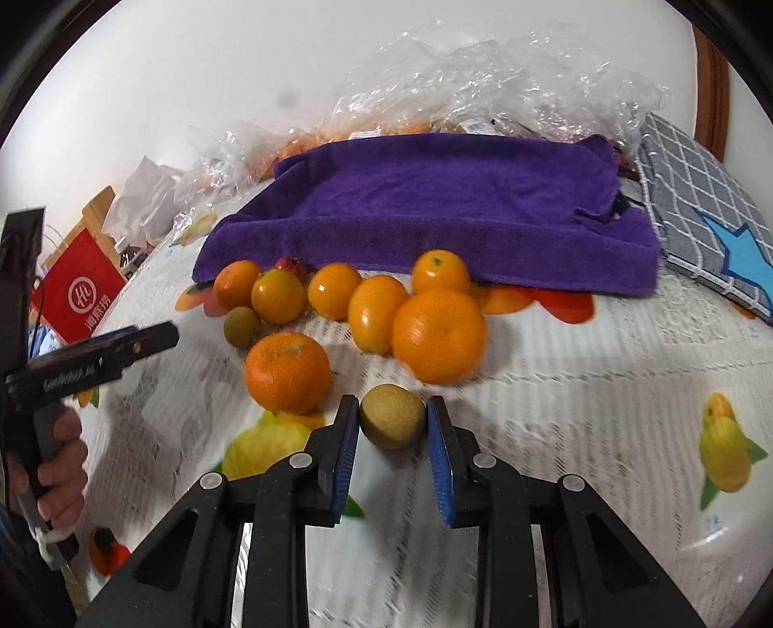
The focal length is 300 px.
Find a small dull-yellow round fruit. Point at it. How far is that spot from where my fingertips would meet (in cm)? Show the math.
Where the fingertips would meet: at (394, 410), depth ≈ 12.9 cm
Small dull-yellow round fruit: at (393, 421), depth ≈ 10.9 cm
Ahead = object depth - fingertip depth = 10.9 - 12.9 = -2.0 cm
Right of the fingertips ≈ -0.1 cm
Down from the fingertips ≈ -0.1 cm
Total distance = √(ahead² + right² + down²) = √((-2.0)² + (-0.1)² + (-0.1)²) = 2.0 cm
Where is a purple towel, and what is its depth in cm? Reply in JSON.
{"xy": [532, 212], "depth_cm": 20.5}
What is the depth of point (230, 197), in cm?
35.6
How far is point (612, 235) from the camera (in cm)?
17.3
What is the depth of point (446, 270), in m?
0.141
